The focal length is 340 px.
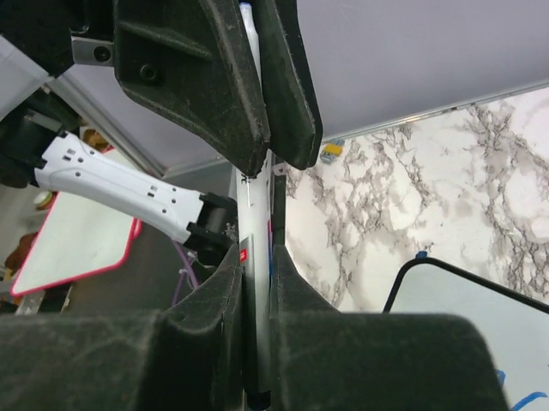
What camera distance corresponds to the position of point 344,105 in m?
0.649

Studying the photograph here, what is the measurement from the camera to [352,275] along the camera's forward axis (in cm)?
48.5

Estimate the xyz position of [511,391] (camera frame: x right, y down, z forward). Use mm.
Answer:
(169, 133, 240)

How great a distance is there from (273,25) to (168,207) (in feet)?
1.223

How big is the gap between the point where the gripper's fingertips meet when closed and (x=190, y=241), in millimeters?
325

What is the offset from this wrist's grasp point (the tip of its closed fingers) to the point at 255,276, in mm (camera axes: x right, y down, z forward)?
(-1, 2, -41)

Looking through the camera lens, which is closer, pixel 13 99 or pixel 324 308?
pixel 324 308

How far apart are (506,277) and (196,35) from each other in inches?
17.92

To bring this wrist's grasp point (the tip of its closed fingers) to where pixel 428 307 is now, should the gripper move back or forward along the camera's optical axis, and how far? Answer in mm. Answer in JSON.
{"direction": "forward", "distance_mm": 128}

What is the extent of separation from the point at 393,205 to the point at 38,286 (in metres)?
0.702

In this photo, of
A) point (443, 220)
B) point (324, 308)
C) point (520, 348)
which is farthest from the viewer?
point (443, 220)

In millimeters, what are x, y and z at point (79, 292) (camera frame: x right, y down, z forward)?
(-400, 173, 676)

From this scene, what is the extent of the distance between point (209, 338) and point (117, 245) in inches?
27.10

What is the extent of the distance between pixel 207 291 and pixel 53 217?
0.884 meters

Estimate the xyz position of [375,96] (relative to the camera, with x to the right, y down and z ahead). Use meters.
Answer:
(0.184, -0.208, 0.628)

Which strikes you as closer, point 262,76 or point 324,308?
point 324,308

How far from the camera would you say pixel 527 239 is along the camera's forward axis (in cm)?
42.3

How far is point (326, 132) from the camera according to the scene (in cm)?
69.9

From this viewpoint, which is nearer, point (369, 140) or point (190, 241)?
point (190, 241)

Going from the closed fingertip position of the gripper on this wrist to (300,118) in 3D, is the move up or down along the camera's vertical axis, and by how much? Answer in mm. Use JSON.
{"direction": "up", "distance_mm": 44}

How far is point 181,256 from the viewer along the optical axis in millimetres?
614

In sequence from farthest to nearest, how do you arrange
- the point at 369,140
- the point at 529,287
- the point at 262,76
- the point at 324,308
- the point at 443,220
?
the point at 369,140, the point at 443,220, the point at 529,287, the point at 262,76, the point at 324,308

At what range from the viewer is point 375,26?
52.5 centimetres

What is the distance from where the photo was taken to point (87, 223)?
2.433 feet

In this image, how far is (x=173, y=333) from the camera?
3.7 centimetres

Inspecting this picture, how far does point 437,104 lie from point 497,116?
0.118m

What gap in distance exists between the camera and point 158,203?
43.5cm
